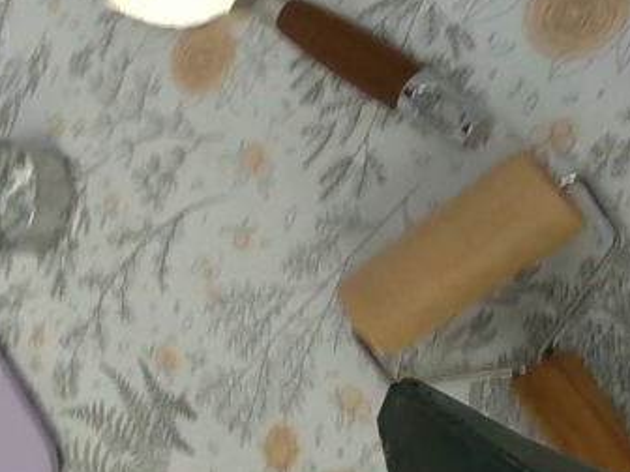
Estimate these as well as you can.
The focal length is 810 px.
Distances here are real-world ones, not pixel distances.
| Distance (the spot at pixel (572,103), the spot at pixel (334,289)) | 12.7cm |
| farther from lens, the spot at pixel (210,291) or the spot at pixel (572,103) | the spot at pixel (210,291) |
| distance from the spot at pixel (576,240) to the spot at pixel (364,456) | 13.1cm |
| the spot at pixel (576,240) camera depth | 35.4cm |
| range to the spot at pixel (334,289) | 39.5cm |
| the spot at pixel (158,339) z-depth | 43.5cm |
